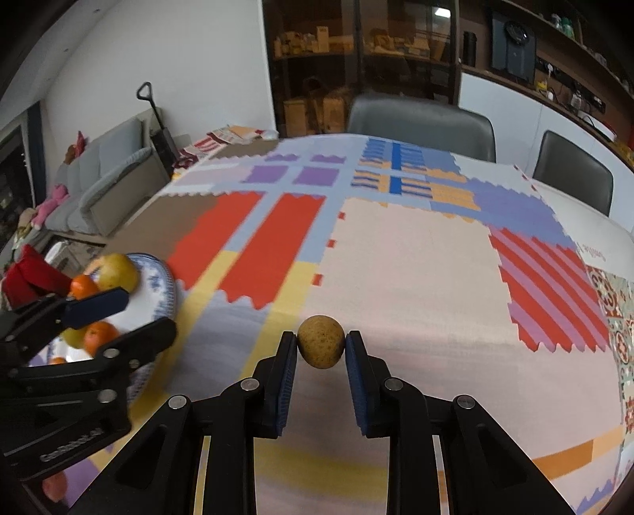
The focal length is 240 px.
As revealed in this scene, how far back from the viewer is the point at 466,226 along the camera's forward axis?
25.8 centimetres

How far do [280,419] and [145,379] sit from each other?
14.2 centimetres

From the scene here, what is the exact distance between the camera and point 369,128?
19.02 inches

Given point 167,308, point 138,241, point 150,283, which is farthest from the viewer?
point 138,241

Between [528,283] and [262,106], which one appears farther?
[262,106]

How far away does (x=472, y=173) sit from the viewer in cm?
36.8

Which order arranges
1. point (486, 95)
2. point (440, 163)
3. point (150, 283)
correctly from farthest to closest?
point (486, 95)
point (440, 163)
point (150, 283)

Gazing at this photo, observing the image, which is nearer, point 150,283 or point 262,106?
point 150,283

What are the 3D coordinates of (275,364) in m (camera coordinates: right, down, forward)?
(-0.018, 0.036, 0.091)

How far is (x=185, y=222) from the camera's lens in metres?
0.297

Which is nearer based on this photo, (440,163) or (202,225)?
(202,225)

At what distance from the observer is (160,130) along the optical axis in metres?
1.243

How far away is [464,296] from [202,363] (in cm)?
22.7

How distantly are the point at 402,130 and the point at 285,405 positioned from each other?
1.876 ft

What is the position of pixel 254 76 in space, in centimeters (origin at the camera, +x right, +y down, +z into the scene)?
(-39.6, -118.1, 107.6)

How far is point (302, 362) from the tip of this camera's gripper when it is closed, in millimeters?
46

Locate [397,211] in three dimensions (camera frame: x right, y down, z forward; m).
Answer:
(0.092, -0.074, 0.279)

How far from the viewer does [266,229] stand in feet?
0.876

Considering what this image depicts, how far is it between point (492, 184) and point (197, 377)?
50.8 cm

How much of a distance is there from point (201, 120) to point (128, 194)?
2.510 feet

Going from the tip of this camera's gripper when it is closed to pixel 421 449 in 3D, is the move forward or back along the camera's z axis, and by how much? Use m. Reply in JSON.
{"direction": "back", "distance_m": 0.082}

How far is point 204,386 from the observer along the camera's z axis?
15.1 cm

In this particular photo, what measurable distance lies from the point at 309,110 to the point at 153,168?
1.359 metres

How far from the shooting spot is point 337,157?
1.315 feet

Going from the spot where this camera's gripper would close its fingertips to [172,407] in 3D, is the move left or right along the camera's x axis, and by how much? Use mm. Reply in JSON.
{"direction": "left", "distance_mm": 50}

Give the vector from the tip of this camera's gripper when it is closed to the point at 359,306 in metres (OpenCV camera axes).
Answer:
(0.030, -0.010, 0.064)

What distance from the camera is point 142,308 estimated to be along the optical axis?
19.3cm
